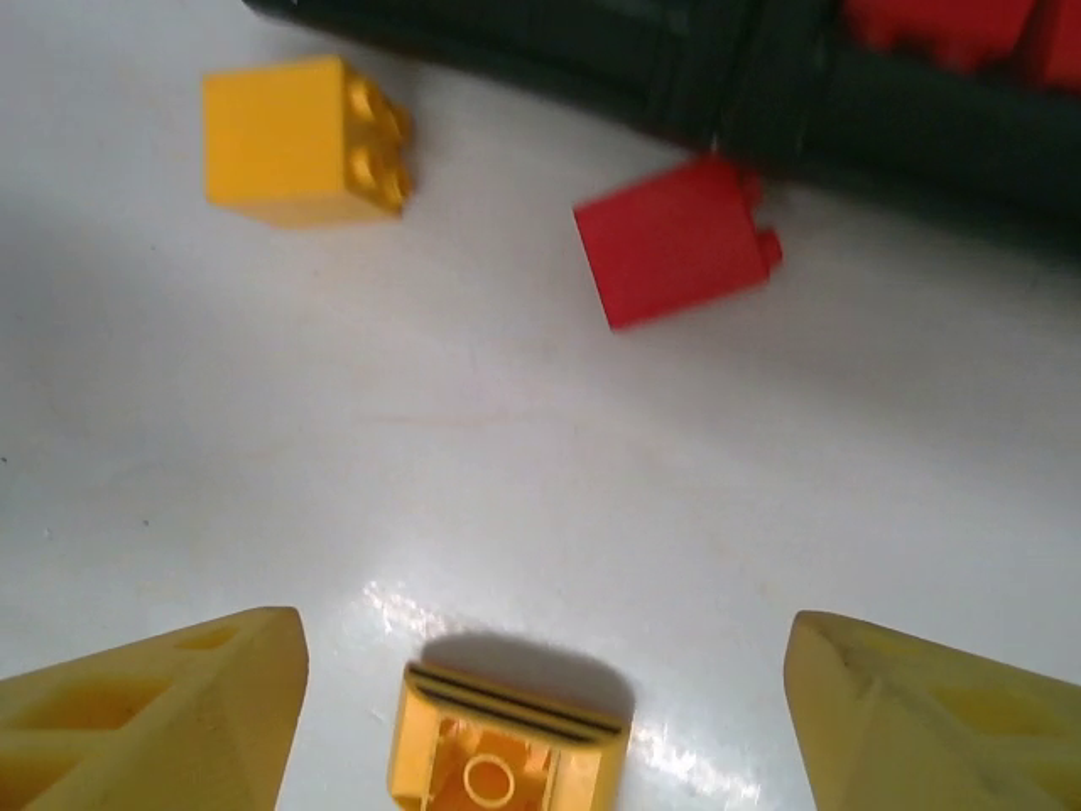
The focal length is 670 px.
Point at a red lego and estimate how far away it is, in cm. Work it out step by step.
Location: (676, 242)
Endpoints: (591, 268), (754, 212)
Apparent size = √((754 − 591)² + (268 − 212)²) = 172 px
Real size ≈ 3.9 cm
Depth = focal length × real size / apparent size = 670 × 3.9 / 172 = 15.2 cm
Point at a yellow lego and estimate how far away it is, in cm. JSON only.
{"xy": [306, 139], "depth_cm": 15.6}
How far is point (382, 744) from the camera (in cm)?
19.5
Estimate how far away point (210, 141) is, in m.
0.162
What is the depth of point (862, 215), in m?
0.158
